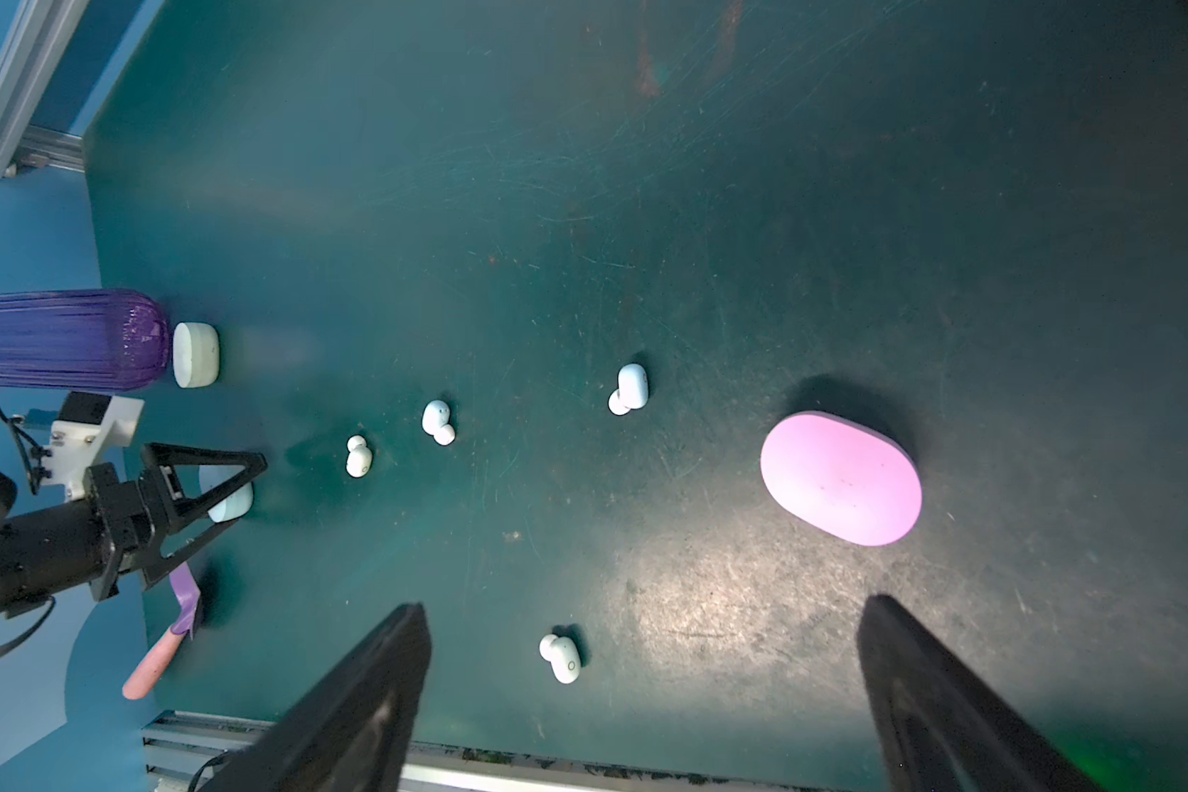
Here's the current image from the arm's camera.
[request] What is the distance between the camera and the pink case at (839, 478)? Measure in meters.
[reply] 0.182 meters.
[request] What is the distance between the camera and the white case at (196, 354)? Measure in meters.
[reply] 0.459 meters.
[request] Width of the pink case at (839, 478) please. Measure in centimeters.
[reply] My estimate is 4.1 centimeters.
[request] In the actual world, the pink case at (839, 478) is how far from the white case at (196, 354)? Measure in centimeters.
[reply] Roughly 56.9 centimeters.
